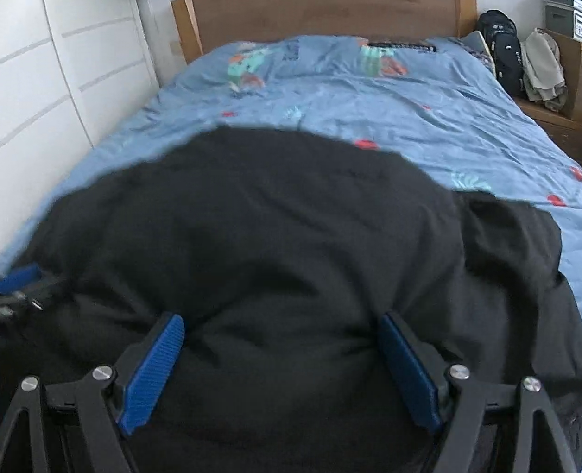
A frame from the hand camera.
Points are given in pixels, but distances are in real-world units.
Q1. Let me check the distance from pixel column 302, row 3 to pixel column 488, row 282.
A1. 1.456 metres

Q2. Could you tell me how far apart pixel column 153, row 125 and pixel column 198, row 295 really are?
A2. 0.846 metres

Q3. Please tell me whether pixel column 302, row 3 or pixel column 153, row 125 is farther from the camera.
A3. Pixel column 302, row 3

Q4. What distance separates pixel column 168, row 34 from the camera?
A4. 1.250 metres

Q5. How much is the distance from pixel column 436, row 389 to pixel column 168, row 34?
A5. 1.874 metres

Q6. Find the depth of pixel column 198, row 295.
A6. 0.126 metres

Q7. How far does pixel column 488, row 282 lie from the point of view of this shot?
A7. 0.129 metres

Q8. Which is closer to where the photo was taken from, pixel column 409, row 177 or pixel column 436, row 389?
A8. Pixel column 436, row 389

